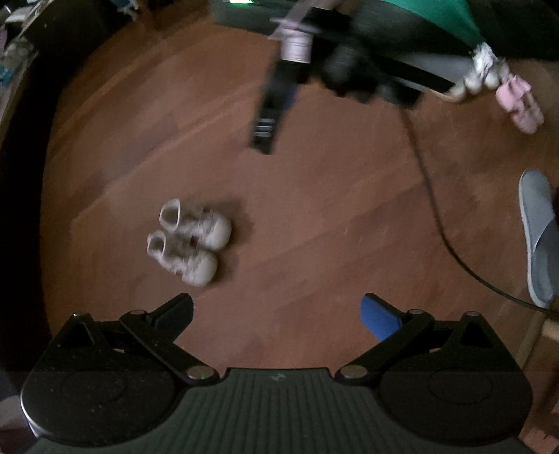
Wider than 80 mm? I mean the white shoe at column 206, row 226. no
